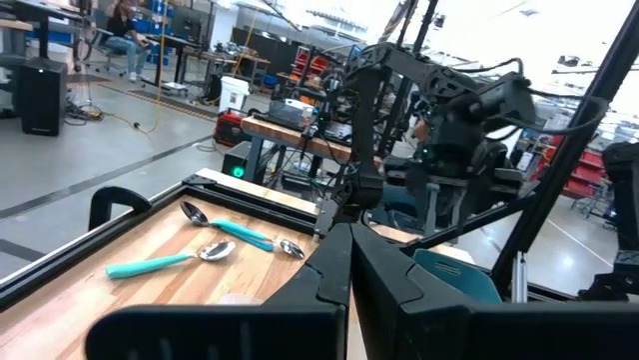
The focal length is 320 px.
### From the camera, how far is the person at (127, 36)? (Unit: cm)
Roughly 469.9 centimeters.

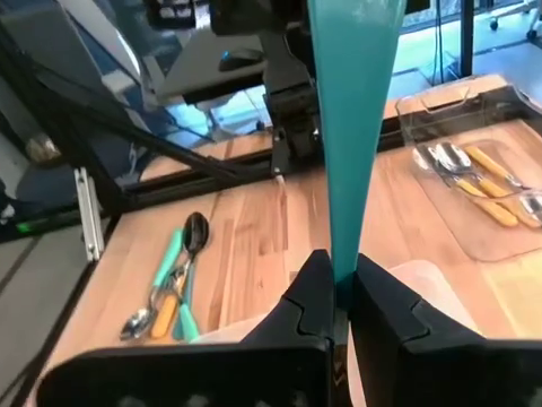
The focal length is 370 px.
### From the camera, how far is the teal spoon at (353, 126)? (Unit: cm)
Roughly 7.4 centimeters.

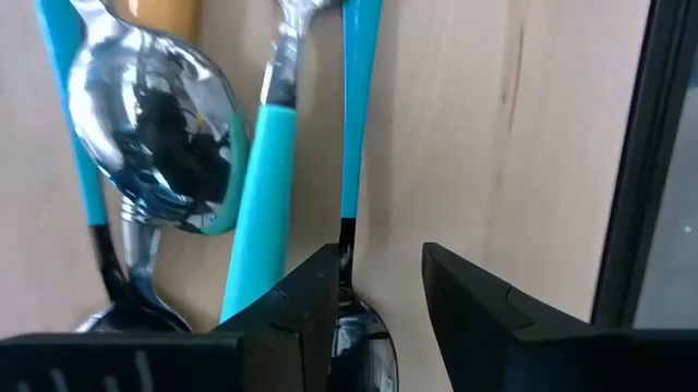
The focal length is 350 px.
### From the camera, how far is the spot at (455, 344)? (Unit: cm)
Roughly 8.1 centimeters.

